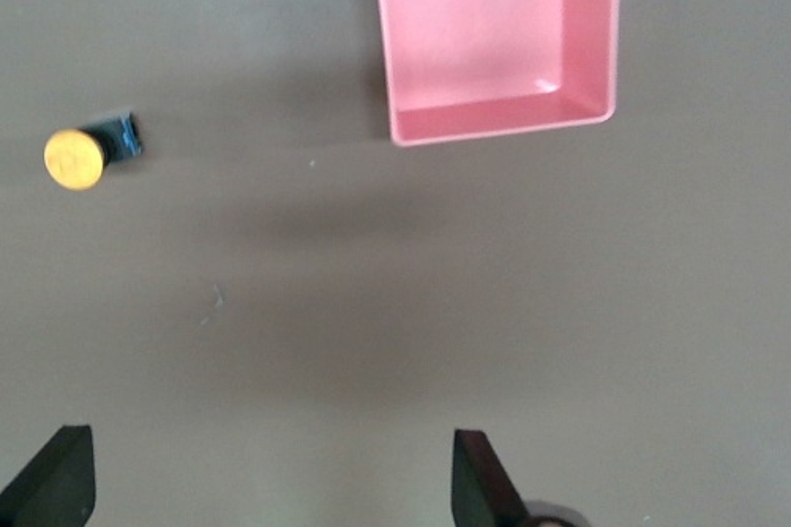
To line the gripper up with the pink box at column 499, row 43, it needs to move 5.7 inches to the right.
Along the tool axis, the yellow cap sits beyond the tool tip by 9.5 inches.
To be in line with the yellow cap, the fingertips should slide 5.7 inches to the left.
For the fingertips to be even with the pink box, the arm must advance 11.8 inches.
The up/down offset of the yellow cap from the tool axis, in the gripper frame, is 2.9 inches up.
